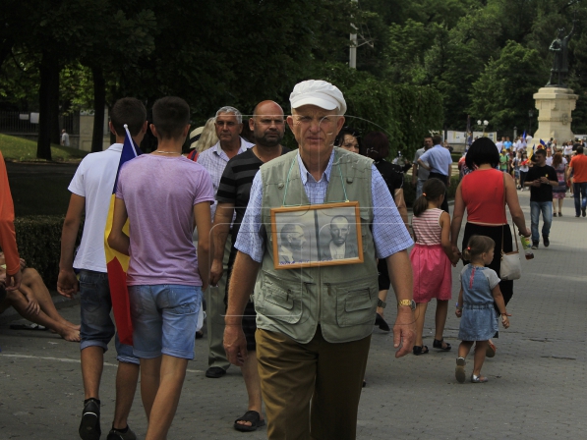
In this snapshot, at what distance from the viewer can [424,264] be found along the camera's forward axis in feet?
26.6

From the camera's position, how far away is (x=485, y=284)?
290 inches

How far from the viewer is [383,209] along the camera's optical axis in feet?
12.9

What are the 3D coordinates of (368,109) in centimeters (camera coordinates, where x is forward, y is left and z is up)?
(1966, -149, 221)

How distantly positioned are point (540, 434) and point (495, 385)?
1.38 meters

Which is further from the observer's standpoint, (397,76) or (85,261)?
(397,76)

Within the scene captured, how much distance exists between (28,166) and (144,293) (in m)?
24.9

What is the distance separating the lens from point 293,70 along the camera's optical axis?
16504mm

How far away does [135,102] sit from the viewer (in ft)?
18.3

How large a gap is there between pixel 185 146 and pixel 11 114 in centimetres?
3178

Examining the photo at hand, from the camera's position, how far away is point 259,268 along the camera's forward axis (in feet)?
13.3

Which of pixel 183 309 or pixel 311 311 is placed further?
pixel 183 309

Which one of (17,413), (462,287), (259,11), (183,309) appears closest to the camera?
(183,309)

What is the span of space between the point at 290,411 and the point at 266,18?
1250cm

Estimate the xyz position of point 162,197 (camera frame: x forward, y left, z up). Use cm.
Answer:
(488, 65, 11)

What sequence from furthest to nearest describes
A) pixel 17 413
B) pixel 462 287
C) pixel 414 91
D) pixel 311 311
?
pixel 414 91
pixel 462 287
pixel 17 413
pixel 311 311

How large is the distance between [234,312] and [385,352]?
14.9ft

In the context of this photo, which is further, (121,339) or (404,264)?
(121,339)

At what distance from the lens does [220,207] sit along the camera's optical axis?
16.9 feet

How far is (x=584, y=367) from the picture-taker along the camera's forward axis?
26.1 ft

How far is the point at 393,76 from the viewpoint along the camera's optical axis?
2475 inches

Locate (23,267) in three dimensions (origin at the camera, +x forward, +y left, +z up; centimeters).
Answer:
(810, 221, -39)

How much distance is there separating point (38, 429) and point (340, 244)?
9.03 feet
